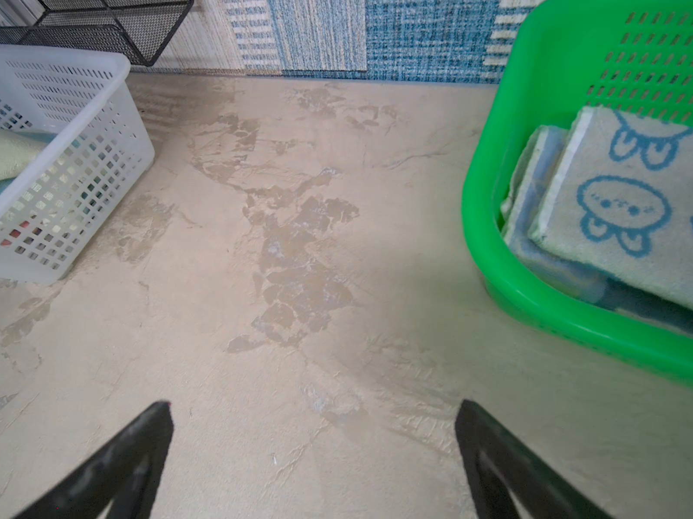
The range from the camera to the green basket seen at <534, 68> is 221 millimeters.
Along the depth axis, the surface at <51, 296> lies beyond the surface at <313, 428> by 76 millimeters.
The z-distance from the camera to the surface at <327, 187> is 309 millimeters.
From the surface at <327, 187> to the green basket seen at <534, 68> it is 185 millimeters.
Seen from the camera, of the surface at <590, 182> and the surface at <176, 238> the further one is the surface at <176, 238>.
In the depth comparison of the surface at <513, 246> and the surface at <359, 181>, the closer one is the surface at <513, 246>.
